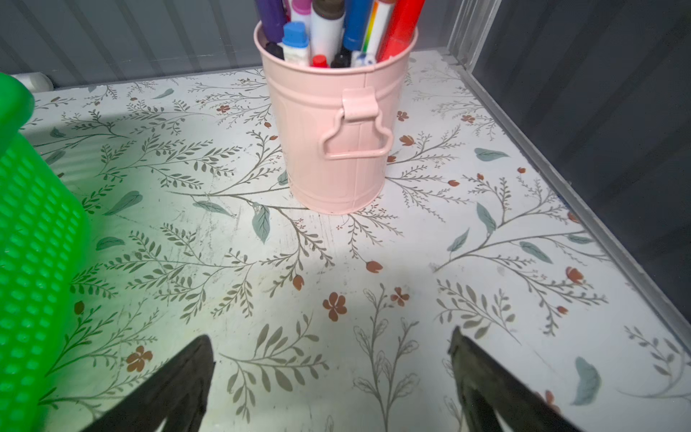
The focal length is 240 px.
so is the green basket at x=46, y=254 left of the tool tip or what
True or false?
true
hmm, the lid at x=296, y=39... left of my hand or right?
left
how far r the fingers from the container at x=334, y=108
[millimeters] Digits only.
117
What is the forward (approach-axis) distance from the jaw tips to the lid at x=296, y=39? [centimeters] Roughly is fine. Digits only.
8
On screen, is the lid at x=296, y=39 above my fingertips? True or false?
true
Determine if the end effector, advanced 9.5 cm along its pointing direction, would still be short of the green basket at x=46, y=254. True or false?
false
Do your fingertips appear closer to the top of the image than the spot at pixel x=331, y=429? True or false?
true
